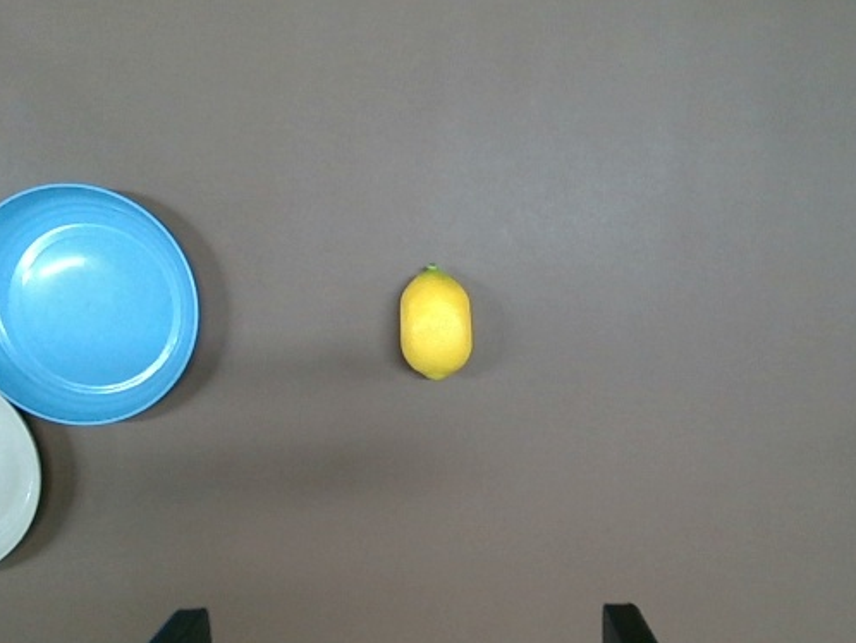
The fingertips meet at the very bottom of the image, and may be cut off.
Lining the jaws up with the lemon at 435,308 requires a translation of 0.1 centimetres right and 6.8 centimetres up.
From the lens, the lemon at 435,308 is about 51.4 centimetres away.
